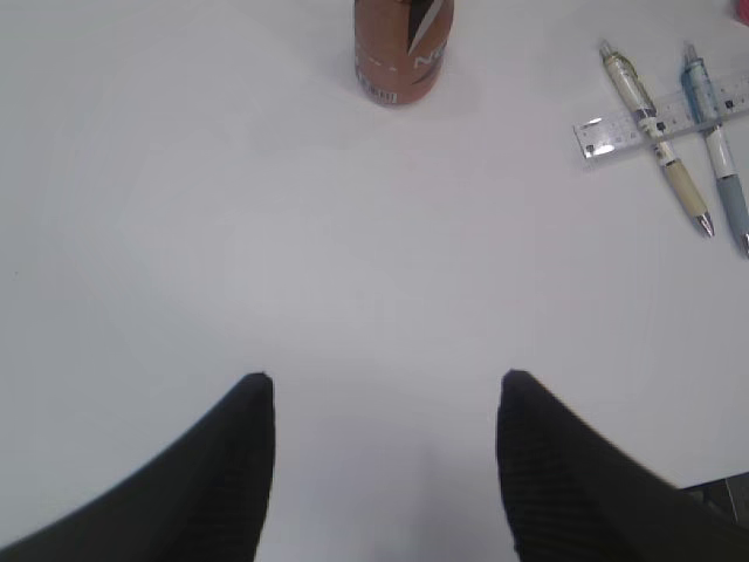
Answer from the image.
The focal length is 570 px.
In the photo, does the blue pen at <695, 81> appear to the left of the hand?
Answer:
Nope.
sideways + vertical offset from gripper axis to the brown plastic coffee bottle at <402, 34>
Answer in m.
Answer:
0.010 m to the right / 0.075 m up.
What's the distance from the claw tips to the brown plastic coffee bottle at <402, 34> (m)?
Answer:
0.238 m.
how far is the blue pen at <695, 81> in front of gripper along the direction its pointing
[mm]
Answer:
308 mm.
